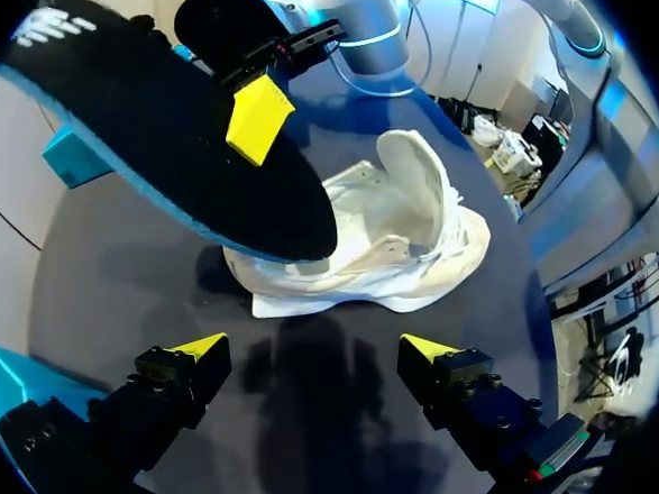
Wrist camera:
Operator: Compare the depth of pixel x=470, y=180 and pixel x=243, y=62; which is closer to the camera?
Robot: pixel x=243, y=62
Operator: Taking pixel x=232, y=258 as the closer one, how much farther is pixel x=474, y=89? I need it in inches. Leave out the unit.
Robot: 59.5
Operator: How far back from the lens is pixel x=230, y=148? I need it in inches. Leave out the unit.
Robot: 3.2
